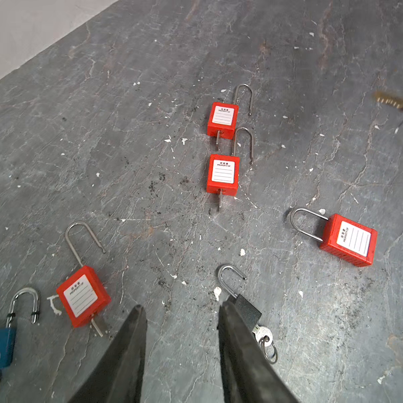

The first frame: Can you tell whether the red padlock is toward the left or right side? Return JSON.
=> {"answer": "left"}
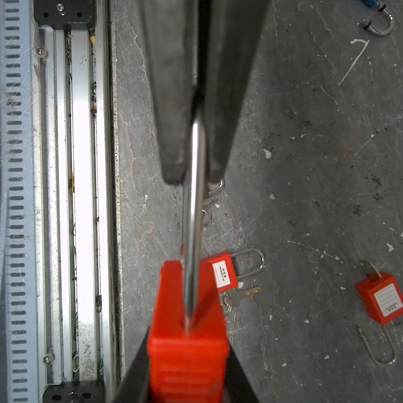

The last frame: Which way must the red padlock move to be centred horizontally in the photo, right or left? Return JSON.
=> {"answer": "left"}
